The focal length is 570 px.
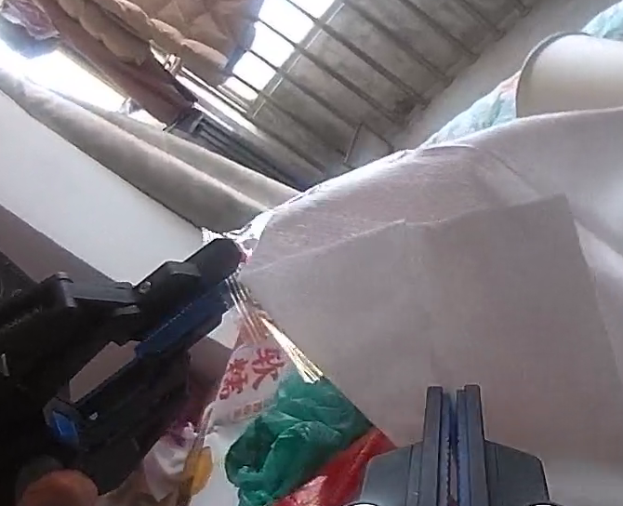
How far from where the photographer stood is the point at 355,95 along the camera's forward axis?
8.097 ft

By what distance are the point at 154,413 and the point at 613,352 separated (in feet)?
0.688

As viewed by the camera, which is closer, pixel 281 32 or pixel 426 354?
pixel 426 354

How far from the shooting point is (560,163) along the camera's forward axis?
0.499 ft

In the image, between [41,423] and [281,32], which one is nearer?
[41,423]

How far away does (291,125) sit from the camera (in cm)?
265.9

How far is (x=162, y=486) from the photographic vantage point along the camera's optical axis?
133.6cm

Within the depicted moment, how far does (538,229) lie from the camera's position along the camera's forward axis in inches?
5.18

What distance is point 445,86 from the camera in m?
2.312

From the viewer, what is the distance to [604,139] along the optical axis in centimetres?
15.5

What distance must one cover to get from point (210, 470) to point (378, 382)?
178mm

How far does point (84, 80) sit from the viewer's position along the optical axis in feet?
6.423

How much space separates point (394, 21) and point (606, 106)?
2179 mm

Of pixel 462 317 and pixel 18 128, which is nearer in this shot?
pixel 462 317

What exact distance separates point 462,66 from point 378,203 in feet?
7.579

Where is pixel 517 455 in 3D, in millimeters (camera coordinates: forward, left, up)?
(97, -37, -38)

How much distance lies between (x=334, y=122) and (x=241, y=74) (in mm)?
488

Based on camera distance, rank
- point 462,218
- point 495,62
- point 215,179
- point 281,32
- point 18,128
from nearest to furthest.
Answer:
point 462,218
point 18,128
point 215,179
point 495,62
point 281,32

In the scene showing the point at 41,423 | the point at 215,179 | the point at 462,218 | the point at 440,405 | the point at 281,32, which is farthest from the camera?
the point at 281,32

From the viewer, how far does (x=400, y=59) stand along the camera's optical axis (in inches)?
90.42

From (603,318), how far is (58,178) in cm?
147.8

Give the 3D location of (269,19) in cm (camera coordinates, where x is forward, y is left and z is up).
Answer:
(231.2, 22.0, 98.3)

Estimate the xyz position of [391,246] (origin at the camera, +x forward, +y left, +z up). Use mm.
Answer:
(138, -19, 2)
